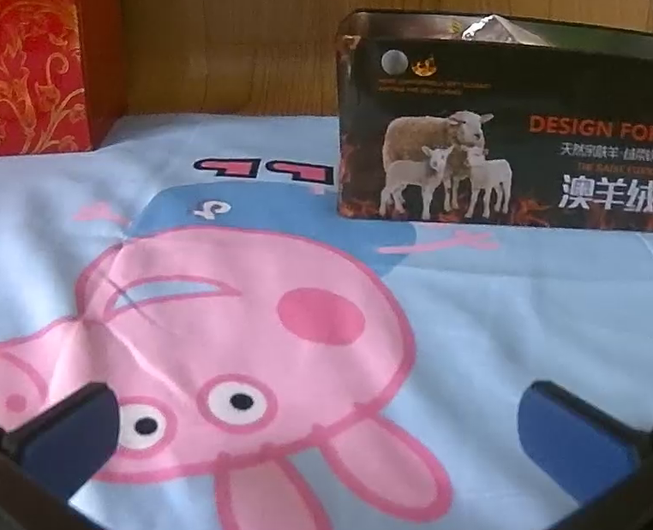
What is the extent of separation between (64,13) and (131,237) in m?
0.16

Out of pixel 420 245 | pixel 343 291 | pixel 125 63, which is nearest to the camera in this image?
pixel 343 291

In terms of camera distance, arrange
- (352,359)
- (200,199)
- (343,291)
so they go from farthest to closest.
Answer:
(200,199)
(343,291)
(352,359)

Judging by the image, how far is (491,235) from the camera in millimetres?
271

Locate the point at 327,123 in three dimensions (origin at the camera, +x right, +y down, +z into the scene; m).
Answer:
(0.001, -0.092, 0.410)

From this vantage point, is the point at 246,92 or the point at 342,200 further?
the point at 246,92

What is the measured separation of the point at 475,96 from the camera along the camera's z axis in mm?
255

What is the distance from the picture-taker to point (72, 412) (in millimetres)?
112

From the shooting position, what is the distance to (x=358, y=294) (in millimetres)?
232

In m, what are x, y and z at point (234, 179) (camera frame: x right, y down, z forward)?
(-0.047, -0.044, 0.324)

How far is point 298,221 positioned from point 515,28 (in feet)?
0.55

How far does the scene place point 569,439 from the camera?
117mm

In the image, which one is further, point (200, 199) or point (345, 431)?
point (200, 199)

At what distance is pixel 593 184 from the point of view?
0.879ft

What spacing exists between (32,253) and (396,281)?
153mm

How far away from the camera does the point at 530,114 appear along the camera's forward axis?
25.6cm

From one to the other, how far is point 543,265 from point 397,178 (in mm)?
74

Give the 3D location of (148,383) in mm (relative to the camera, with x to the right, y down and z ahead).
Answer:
(-55, 37, 190)

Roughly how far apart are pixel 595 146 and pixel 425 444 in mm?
163

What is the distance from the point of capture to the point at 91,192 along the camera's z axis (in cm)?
31.0

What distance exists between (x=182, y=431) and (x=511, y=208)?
0.18m

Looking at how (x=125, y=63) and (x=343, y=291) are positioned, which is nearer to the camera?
(x=343, y=291)

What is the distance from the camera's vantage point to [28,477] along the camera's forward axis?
79mm
